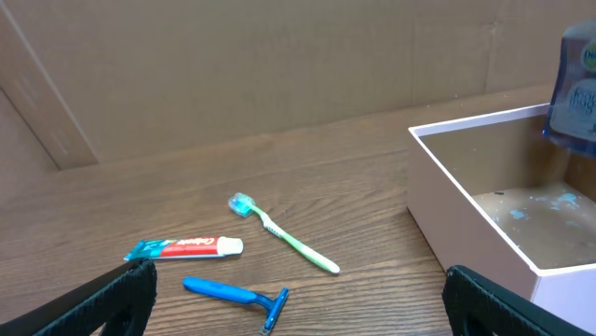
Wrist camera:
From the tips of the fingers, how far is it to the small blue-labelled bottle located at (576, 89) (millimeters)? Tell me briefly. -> The small blue-labelled bottle located at (576, 89) is located 272 millimeters from the end effector's fingertips.
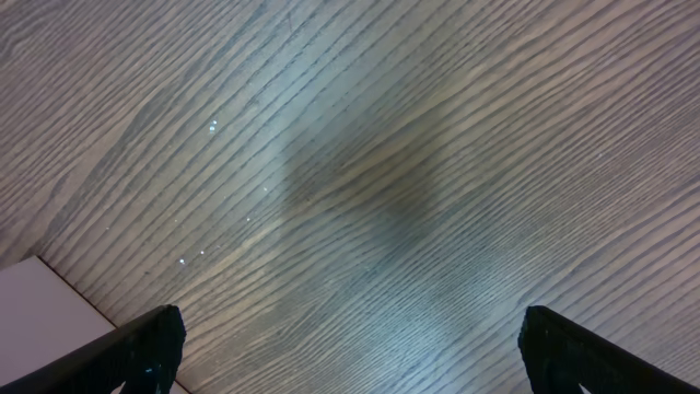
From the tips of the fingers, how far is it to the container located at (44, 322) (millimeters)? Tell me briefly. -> The container located at (44, 322) is located 257 millimeters from the end effector's fingertips.
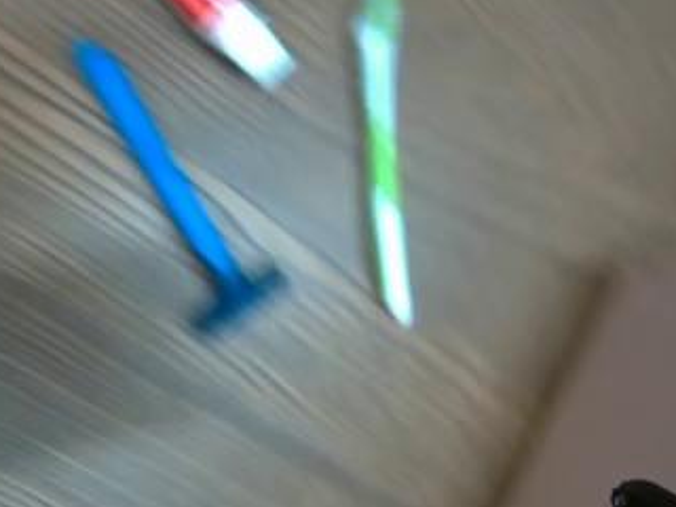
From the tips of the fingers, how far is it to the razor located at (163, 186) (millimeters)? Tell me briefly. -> The razor located at (163, 186) is located 171 millimeters from the end effector's fingertips.
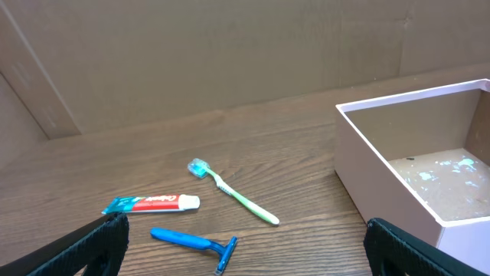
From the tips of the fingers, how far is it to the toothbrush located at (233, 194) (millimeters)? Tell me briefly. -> The toothbrush located at (233, 194) is located 256 millimeters from the end effector's fingertips.
